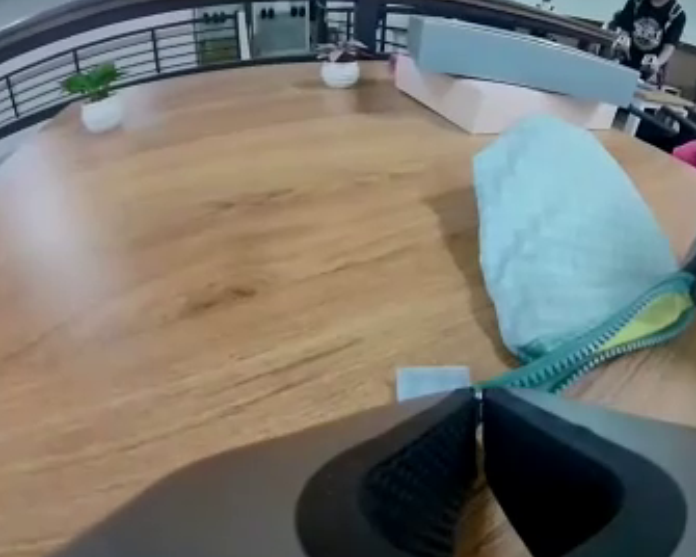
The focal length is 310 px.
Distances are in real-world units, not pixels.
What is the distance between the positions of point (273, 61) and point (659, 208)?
917 mm

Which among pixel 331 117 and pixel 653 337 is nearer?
pixel 653 337

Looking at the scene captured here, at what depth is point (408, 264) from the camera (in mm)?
179

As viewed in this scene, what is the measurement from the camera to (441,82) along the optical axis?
1.150ft

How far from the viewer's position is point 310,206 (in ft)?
0.752

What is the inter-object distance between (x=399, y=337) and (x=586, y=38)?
166.5cm

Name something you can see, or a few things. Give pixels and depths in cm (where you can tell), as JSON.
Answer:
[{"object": "small potted plant", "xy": [96, 92]}, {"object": "zipper", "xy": [586, 348], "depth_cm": 11.2}]

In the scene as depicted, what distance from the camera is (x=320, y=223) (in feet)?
0.701

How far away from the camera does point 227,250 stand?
0.663 ft

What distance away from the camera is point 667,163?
28.4 cm

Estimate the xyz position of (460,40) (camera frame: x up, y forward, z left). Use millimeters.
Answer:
(267, 277, -105)

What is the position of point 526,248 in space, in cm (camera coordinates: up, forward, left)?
(1.4, 14.2, -9.0)

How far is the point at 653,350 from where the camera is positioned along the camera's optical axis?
0.112 m

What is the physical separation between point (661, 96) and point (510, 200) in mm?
2030

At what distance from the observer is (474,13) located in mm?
772

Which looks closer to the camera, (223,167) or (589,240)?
(589,240)

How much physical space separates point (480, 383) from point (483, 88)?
328 millimetres

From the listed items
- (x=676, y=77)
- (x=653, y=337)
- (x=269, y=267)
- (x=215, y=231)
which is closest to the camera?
(x=653, y=337)
